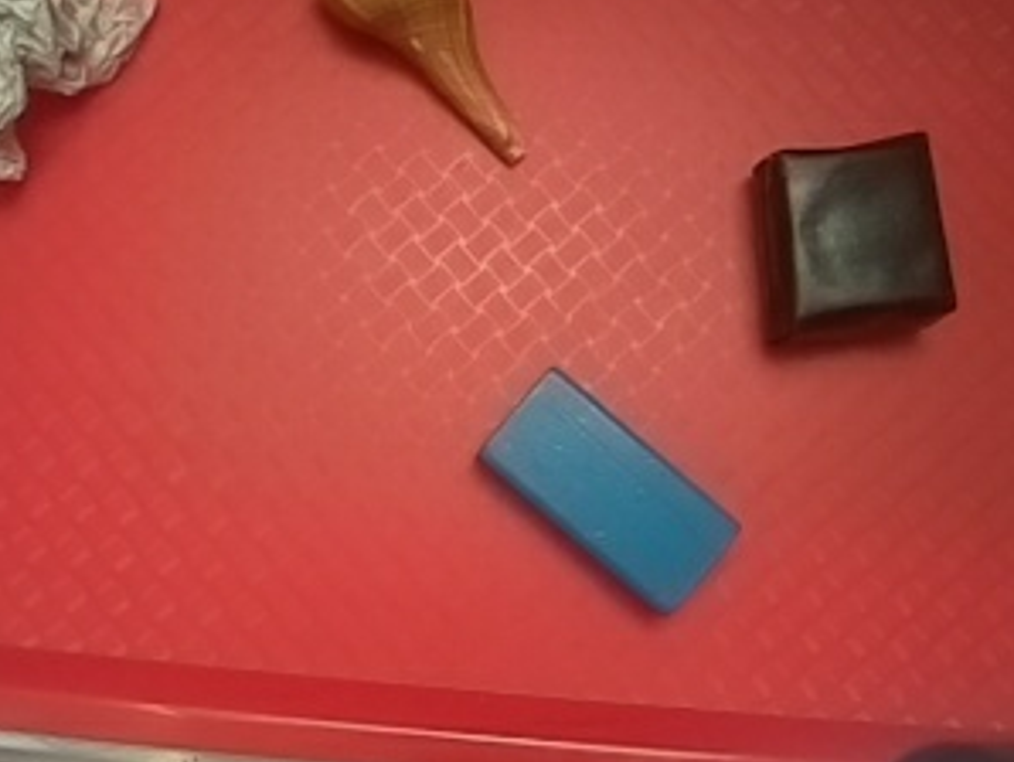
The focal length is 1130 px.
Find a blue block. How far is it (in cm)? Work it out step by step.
Position in the image: (607, 488)
Endpoints: (515, 412), (705, 576)
Size in the image = √((705 - 515)² + (576 - 412)²) = 251 px
True size ≈ 6.4 cm
Distance from the camera = focal length × true size / size in the image = 1130 × 6.4 / 251 = 28.8 cm
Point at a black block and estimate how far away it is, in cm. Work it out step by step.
Position in the image: (859, 236)
Endpoints: (759, 252), (940, 223)
Size in the image = √((940 - 759)² + (252 - 223)²) = 183 px
True size ≈ 4.6 cm
Distance from the camera = focal length × true size / size in the image = 1130 × 4.6 / 183 = 28.4 cm
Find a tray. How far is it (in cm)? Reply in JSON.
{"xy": [382, 712], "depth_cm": 28.7}
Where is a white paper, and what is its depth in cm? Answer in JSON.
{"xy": [15, 25], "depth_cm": 27.1}
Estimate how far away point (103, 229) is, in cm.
30.4
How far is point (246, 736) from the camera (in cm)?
28.5
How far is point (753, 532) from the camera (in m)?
0.295
